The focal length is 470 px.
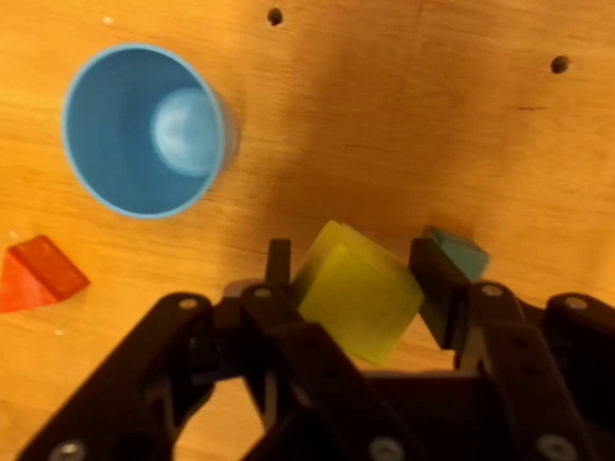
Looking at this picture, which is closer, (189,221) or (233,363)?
(233,363)

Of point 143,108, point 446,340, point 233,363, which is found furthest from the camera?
point 143,108

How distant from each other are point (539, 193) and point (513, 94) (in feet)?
0.198

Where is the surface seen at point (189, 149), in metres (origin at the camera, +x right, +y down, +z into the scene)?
(-0.075, -0.051, 0.293)

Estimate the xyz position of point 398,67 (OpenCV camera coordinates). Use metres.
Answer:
(0.052, -0.096, 0.281)

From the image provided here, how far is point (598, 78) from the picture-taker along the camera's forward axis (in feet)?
0.909

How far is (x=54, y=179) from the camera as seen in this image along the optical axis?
1.026 ft

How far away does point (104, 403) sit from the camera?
0.082 meters

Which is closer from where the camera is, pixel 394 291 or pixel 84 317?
pixel 394 291

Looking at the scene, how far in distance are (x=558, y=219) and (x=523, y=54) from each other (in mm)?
98

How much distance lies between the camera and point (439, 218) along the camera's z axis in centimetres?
29.6

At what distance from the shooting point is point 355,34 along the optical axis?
279 mm

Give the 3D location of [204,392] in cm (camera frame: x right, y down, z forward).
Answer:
(-2.6, 4.1, 11.7)

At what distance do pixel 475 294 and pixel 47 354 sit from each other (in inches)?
12.87

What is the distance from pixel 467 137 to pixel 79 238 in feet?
0.862

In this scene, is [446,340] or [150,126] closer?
[446,340]

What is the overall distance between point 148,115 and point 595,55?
0.258 meters

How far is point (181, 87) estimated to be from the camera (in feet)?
0.927

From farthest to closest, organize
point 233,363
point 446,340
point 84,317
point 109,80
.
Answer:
point 84,317 → point 109,80 → point 446,340 → point 233,363

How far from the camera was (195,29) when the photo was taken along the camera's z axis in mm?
286

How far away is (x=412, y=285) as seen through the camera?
0.161 meters

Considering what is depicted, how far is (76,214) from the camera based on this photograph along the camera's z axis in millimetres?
316

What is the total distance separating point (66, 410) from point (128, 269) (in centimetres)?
25.4
